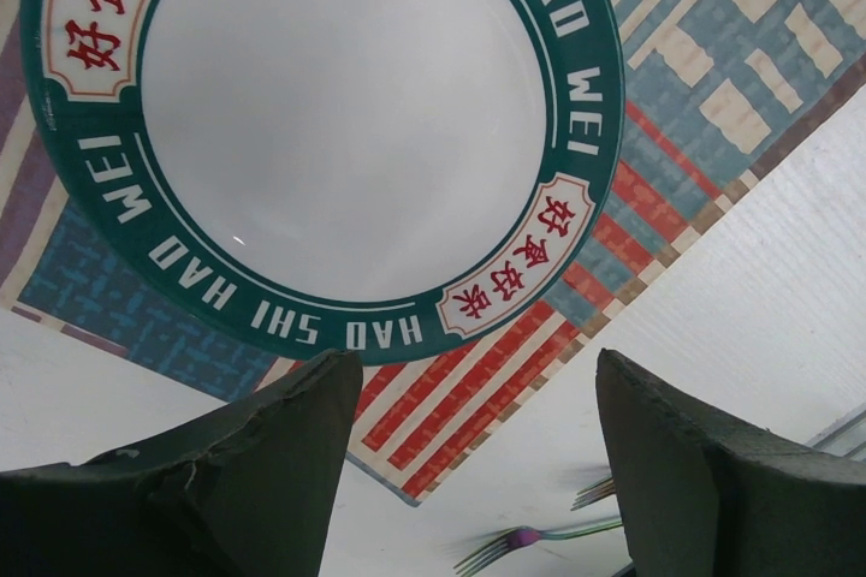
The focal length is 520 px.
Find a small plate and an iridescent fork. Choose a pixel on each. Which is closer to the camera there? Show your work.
Small plate: at (336, 161), depth ≈ 20.3 cm
Iridescent fork: at (523, 535), depth ≈ 35.8 cm
Compare the depths: 20.3 < 35.8
Closer: small plate
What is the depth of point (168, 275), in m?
0.207
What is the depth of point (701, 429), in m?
0.086
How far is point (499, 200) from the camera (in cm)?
21.7
